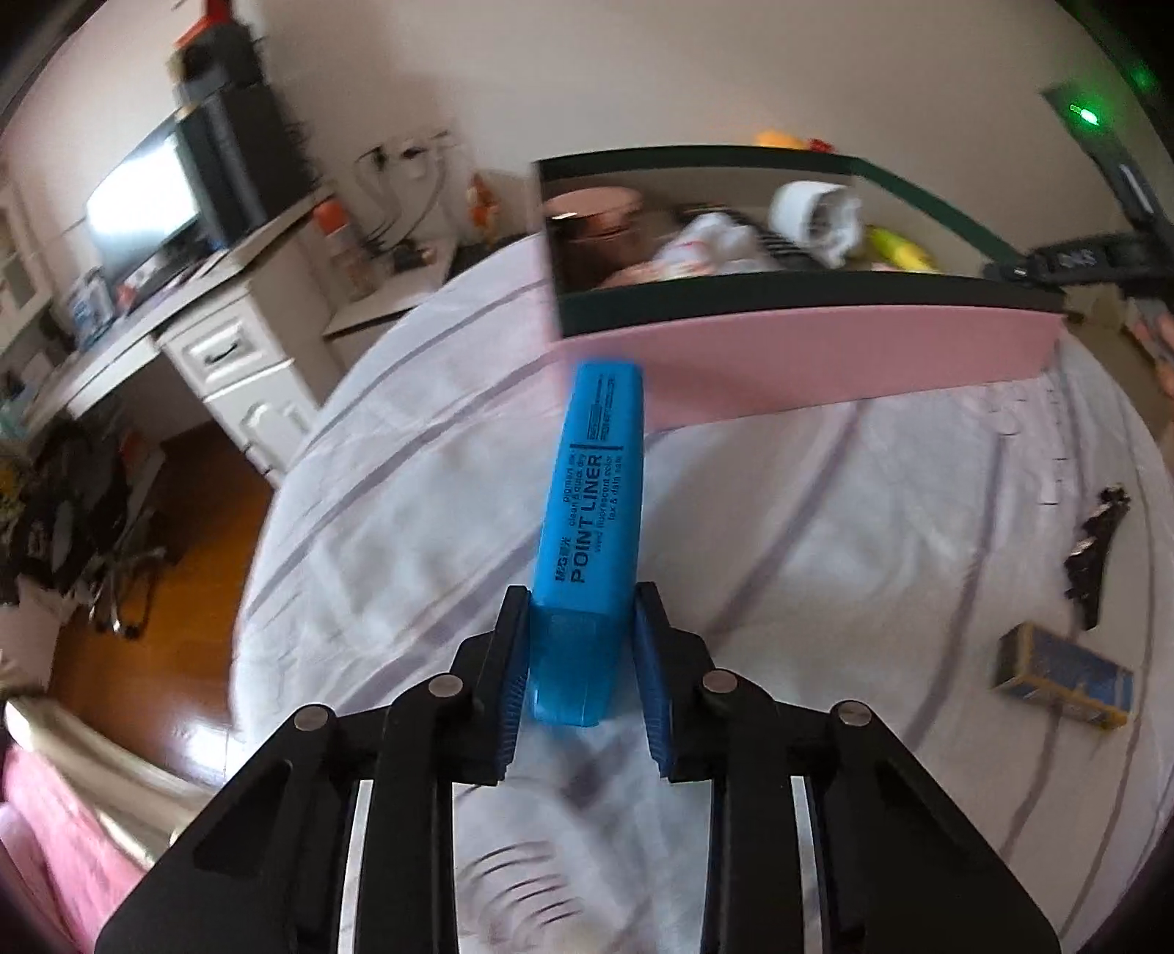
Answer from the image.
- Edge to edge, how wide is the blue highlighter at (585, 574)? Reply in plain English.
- It measures about 0.9 inches.
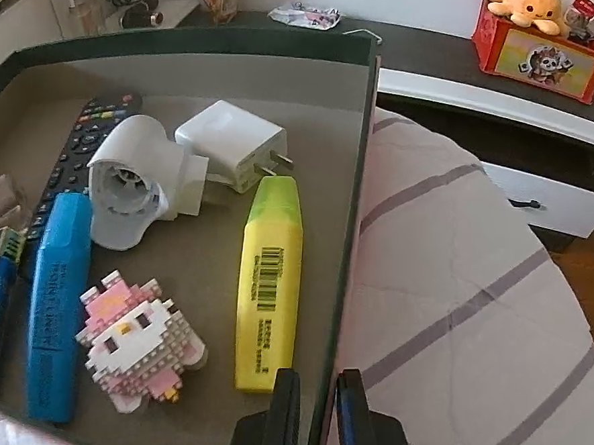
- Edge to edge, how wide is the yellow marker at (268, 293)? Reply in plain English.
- It measures about 1.0 inches.
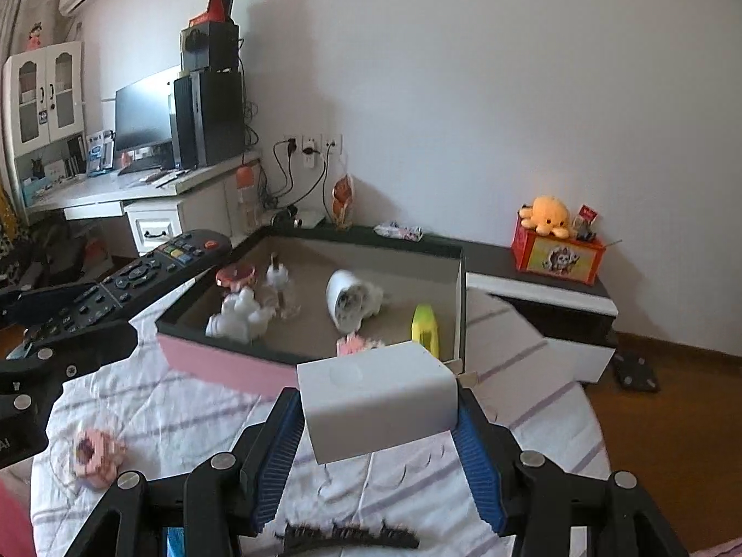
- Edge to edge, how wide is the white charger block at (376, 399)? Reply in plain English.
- It measures about 1.9 inches.
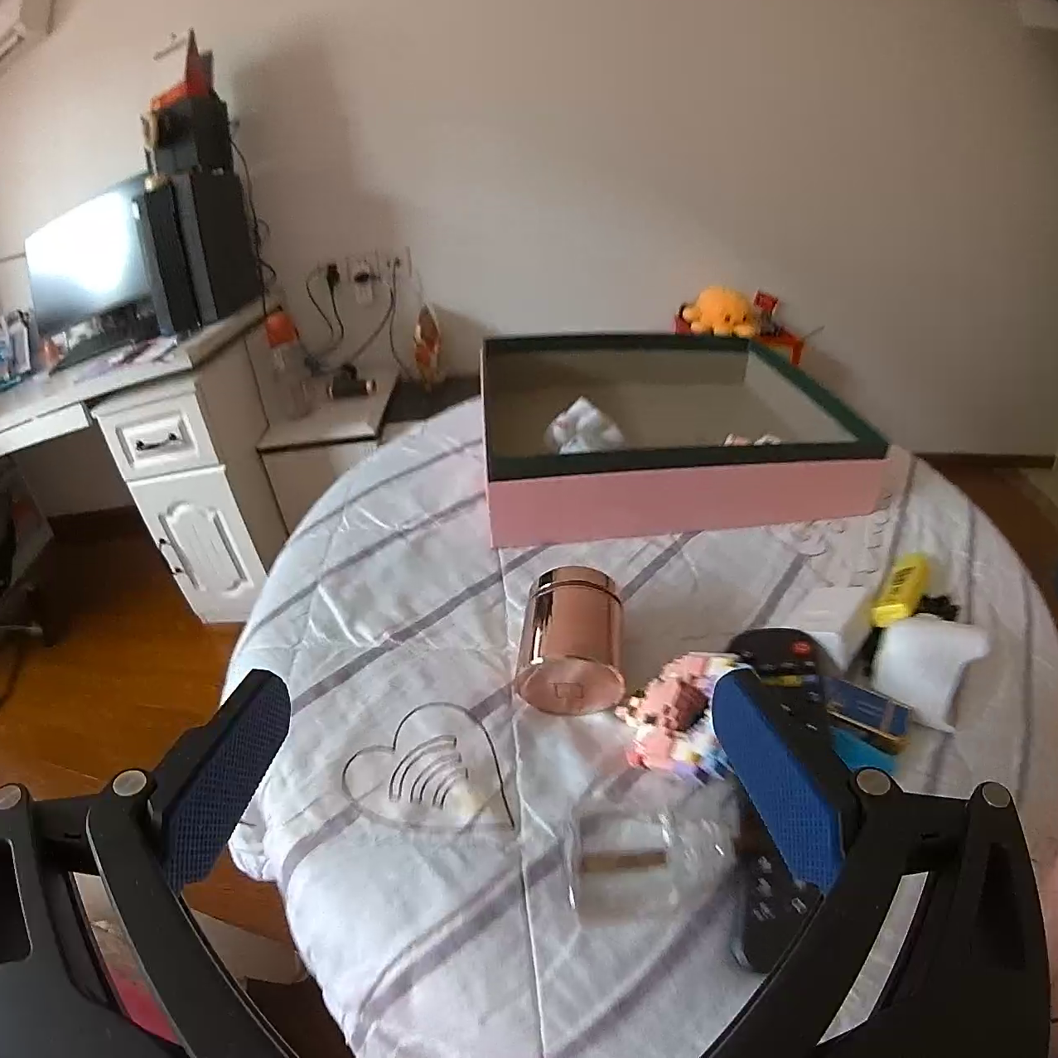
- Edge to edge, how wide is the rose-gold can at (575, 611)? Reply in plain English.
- It measures about 1.6 inches.
